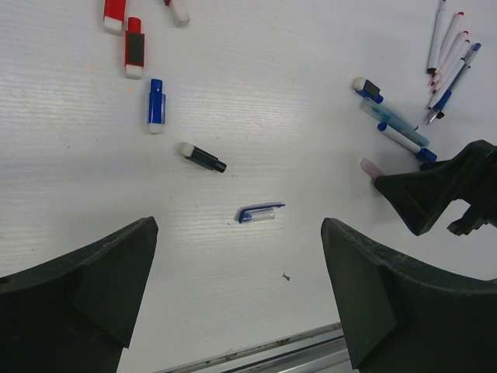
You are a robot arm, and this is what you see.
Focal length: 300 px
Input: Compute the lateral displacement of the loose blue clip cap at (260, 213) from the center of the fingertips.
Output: Right 0.016 m
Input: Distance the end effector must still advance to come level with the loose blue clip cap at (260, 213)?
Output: 0.085 m
